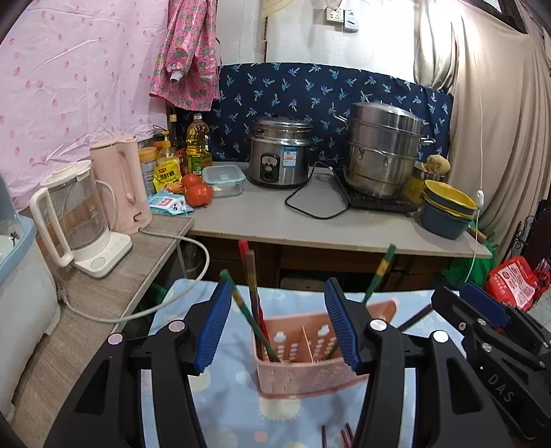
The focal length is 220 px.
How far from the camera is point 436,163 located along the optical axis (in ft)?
2.375

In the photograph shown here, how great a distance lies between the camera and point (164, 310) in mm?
380

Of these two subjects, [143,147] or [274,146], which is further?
[143,147]

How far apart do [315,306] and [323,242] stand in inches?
7.52

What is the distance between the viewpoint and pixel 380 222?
68.4 cm

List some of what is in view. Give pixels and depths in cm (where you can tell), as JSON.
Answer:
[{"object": "blue spotted cloth", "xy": [226, 416]}, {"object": "pink perforated plastic utensil basket", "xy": [305, 366], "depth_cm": 18.7}]

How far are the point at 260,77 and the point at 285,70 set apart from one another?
11.8cm

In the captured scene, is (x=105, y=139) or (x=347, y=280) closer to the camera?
(x=105, y=139)

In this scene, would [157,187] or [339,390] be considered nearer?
[339,390]

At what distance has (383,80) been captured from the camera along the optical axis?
0.791 metres

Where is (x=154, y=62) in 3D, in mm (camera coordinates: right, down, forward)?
(-529, -701, 663)

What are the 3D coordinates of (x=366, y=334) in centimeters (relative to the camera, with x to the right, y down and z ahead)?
(3.5, 4.2, 7.2)

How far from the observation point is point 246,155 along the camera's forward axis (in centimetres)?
111.9

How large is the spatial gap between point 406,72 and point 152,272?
55.13 inches

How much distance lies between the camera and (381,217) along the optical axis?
2.333ft

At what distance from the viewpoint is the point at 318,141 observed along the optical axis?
3.354ft

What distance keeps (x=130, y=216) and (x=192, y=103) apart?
2.198ft

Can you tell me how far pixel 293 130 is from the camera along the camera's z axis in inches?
29.25
